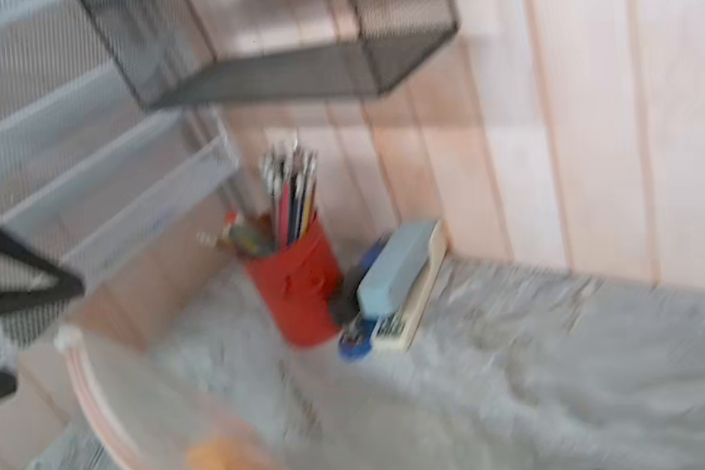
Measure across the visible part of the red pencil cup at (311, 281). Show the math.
Actual size ≈ 8.4 cm
Endpoints: (267, 307), (338, 267)
Apparent size = √((338 − 267)² + (307 − 267)²) = 81 px
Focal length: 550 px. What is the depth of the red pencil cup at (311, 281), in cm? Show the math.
Depth = focal length × actual size ÷ apparent size = 550 × 8.4 ÷ 81 = 57.0 cm
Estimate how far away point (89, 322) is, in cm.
69.7
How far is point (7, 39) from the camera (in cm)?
59.9
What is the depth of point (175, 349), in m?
0.69
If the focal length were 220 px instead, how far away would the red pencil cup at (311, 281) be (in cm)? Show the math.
Depth = focal length × actual size ÷ apparent size = 220 × 8.4 ÷ 81 = 22.8 cm
